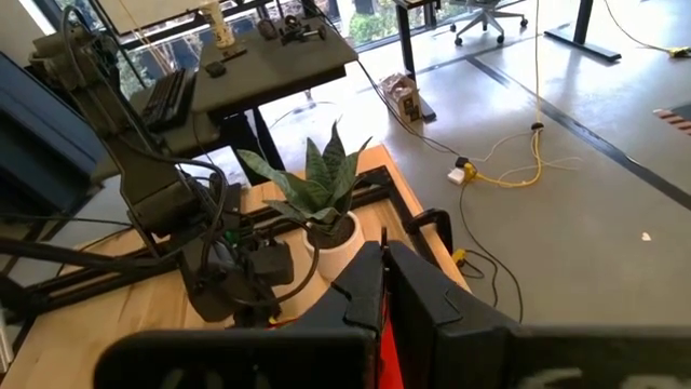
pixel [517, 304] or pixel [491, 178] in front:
pixel [517, 304]
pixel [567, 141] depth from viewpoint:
1.97 m
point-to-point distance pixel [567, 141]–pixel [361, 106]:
1.47 m
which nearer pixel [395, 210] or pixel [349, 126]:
pixel [395, 210]
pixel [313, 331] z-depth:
0.04 m
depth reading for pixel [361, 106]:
2.80 m
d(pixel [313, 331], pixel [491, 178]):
2.01 m
